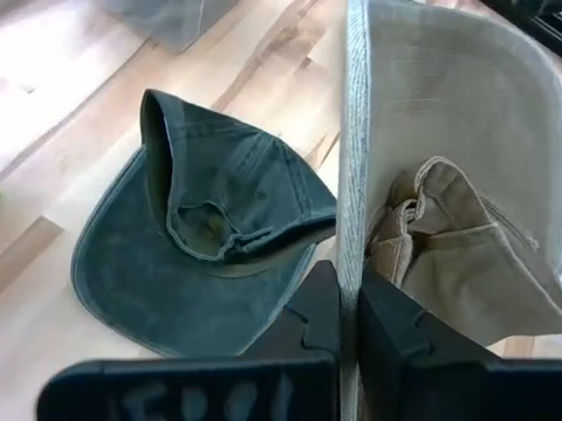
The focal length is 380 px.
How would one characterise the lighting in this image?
Bright, with an overexposed area at upper left.

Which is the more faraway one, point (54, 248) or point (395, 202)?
Point (54, 248).

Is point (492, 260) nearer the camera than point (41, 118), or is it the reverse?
Point (492, 260).

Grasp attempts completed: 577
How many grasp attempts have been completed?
A total of 577 grasp attempts have been completed.

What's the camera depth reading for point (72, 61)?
39.8 cm.

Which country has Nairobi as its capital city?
Nairobi is the capital city of Kenya.

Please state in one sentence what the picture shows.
The picture shows a dark green cap and a khaki cap on a light wood-patterned surface, with the dark fingers of a gripper at the khaki cap's brim.

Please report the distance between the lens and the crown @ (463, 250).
15.0 cm.

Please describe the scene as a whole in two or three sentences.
Two fabric caps are seen from above a pale surface with a wood-grain pattern. The dark green one lies on the left, while the khaki one on the right has its brim raised close to the camera between dark gripper fingers. Parts of a grey object and a black object are visible along the top edge.

